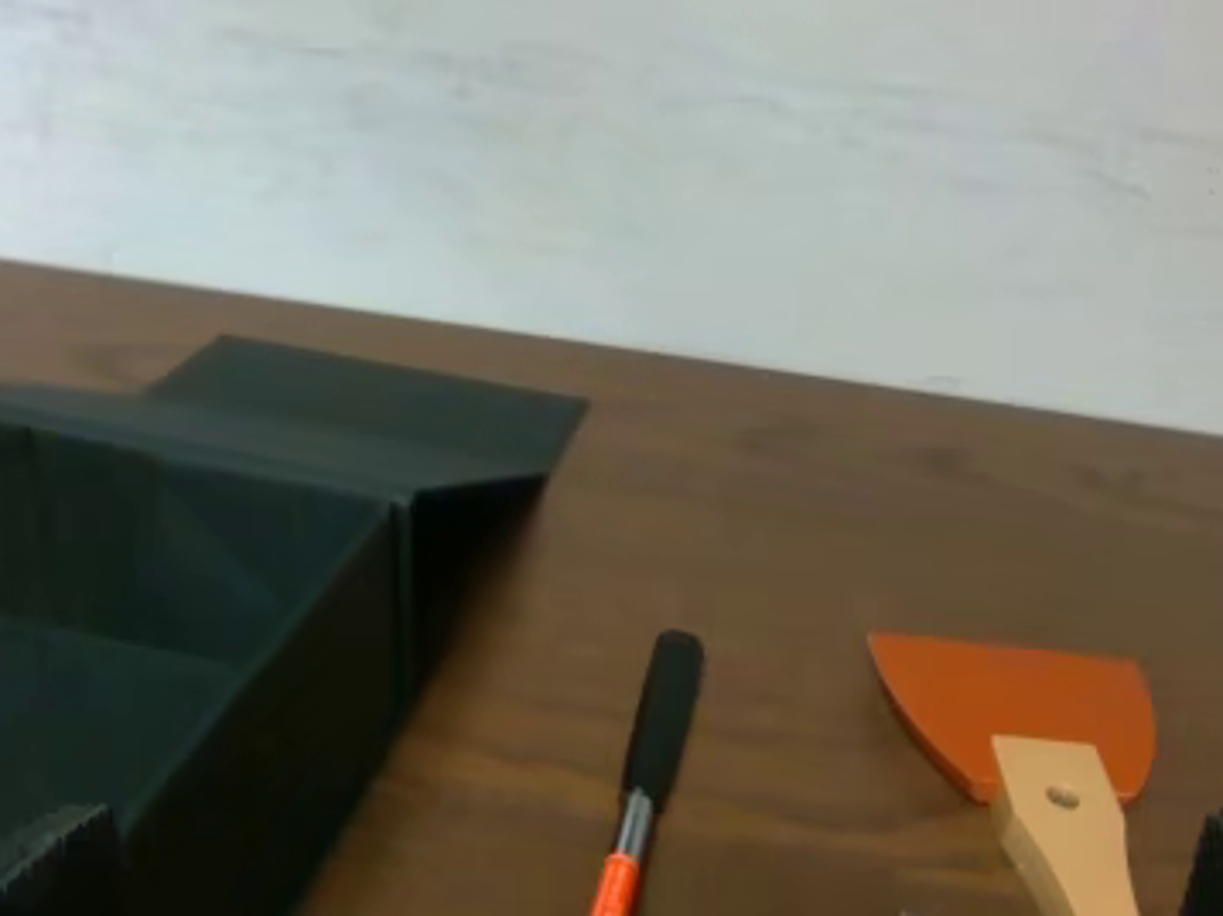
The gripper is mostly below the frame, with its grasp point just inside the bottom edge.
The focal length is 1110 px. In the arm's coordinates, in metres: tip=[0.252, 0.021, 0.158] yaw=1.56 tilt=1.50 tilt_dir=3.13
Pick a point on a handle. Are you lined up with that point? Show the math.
Handle: pixel (678, 654)
Spot straight below the gripper: below the image
Gap right in the image ≈ 0.020 m
Gap up in the image ≈ 0.247 m
Image right, in the arm's axes = (cos(yaw), sin(yaw)) = (cos(1.56), sin(1.56)) = (0.011, 1.000)
Image up, in the arm's axes = (-sin(yaw), cos(yaw)) = (-1.000, 0.011)
Move = gap right * image right + gap up * image up = 0.020 * (0.011, 1.000) + 0.247 * (-1.000, 0.011) = (-0.247, 0.023) m
Target = tip + move = (0.252, 0.021) + (-0.247, 0.023) = (0.005, 0.044) m
Length of the move = sqrt((-0.247)^2 + 0.023^2) = 0.248 m
Lined up (within 0.02 m)? 0.248 >= 0.02, so no
